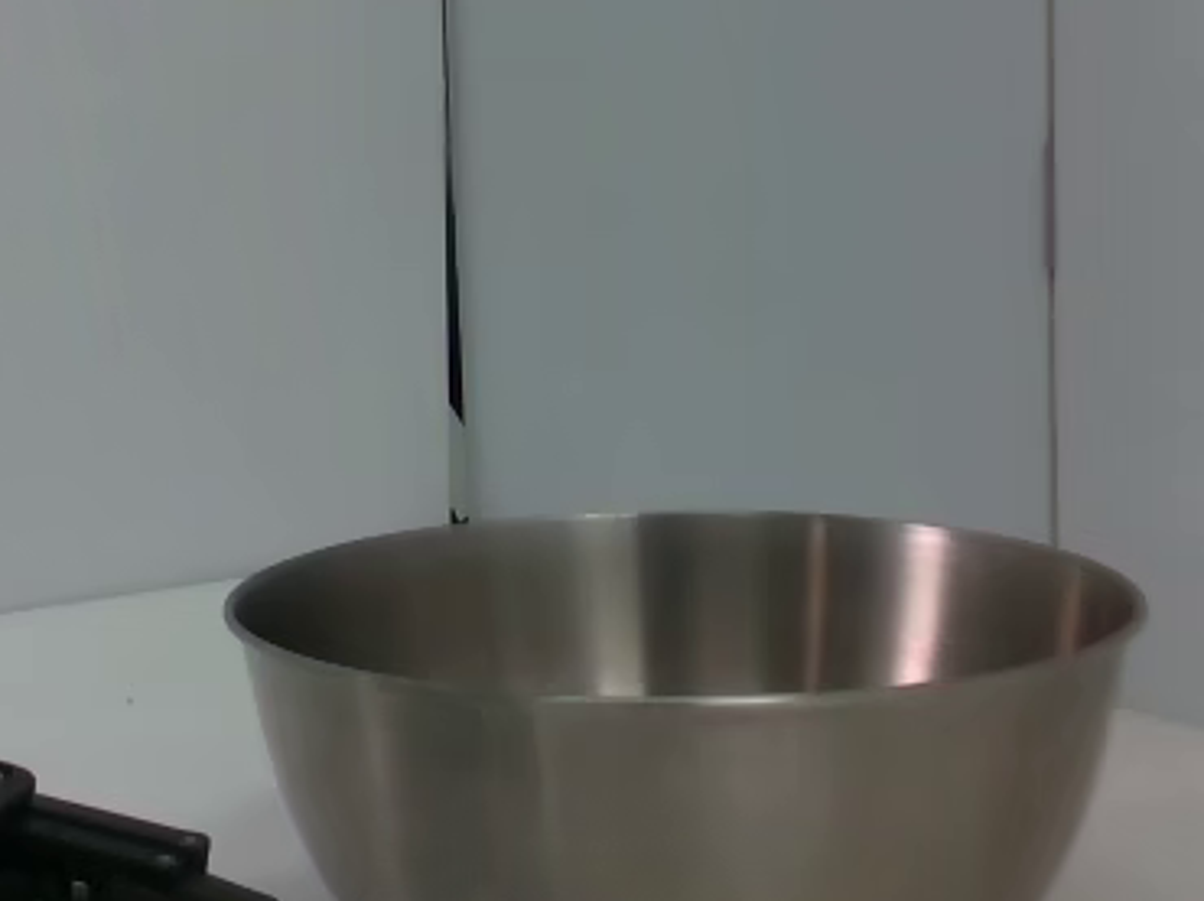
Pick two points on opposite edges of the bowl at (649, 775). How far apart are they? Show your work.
Actual span ≈ 18.8 cm
Opposite edges: (278, 779), (1091, 779)
Span in the image = 1091 − 278 = 813 px
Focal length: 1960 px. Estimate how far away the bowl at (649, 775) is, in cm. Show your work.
Depth = focal length × actual span / span in the image = 1960 × 18.8 / 813 = 45.3 cm
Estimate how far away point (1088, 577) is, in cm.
50.0
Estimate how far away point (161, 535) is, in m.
0.944
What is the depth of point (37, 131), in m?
0.895
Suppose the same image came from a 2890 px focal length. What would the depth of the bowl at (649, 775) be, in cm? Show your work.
Depth = focal length × actual span / span in the image = 2890 × 18.8 / 813 = 66.8 cm
